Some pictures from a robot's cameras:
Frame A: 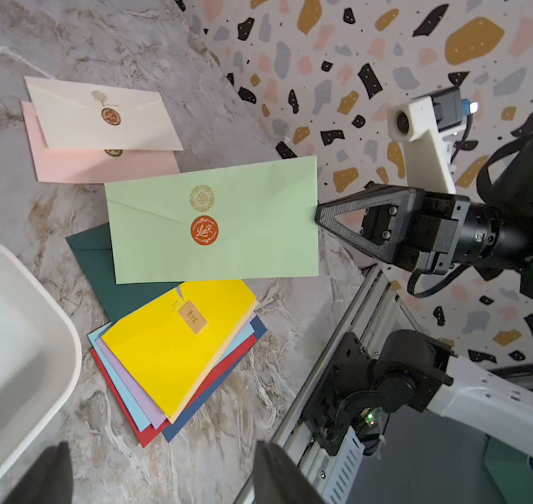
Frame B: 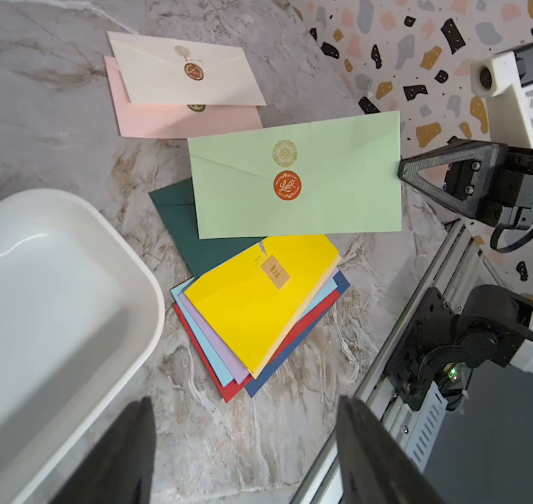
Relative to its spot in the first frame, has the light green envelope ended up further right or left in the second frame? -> Right
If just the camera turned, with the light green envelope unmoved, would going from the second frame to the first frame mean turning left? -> No
